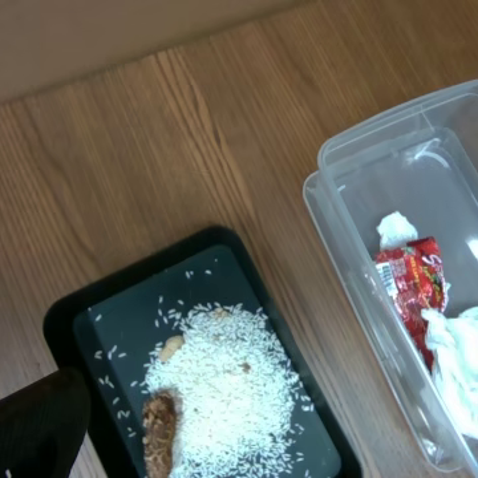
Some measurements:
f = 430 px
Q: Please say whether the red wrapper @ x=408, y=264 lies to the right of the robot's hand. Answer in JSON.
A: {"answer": true}
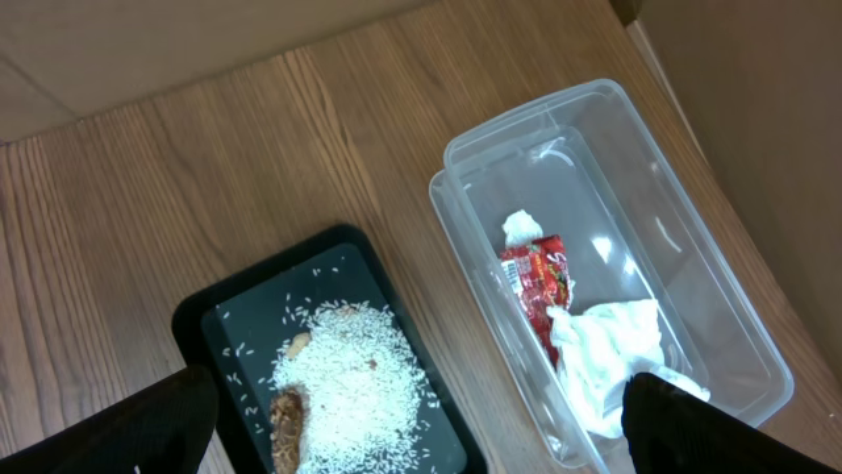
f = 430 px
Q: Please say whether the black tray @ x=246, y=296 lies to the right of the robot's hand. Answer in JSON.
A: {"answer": false}
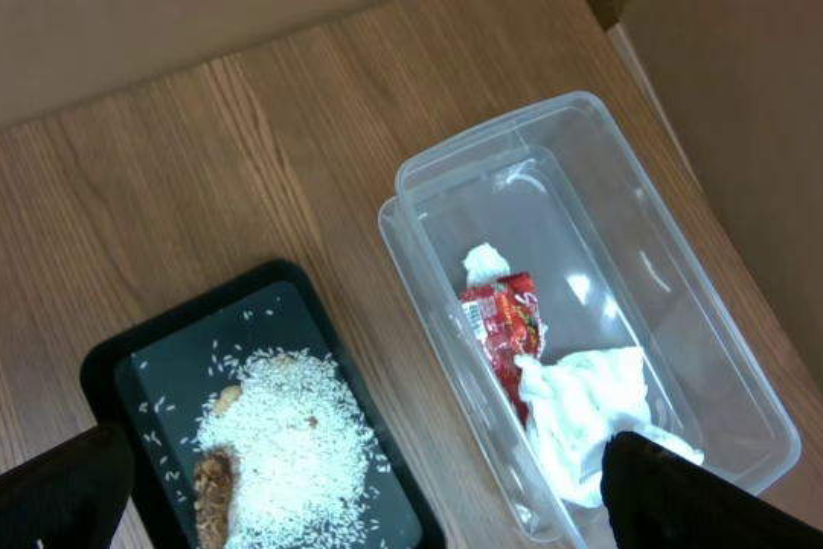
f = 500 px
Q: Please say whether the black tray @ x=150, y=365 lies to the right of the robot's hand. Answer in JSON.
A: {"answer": false}
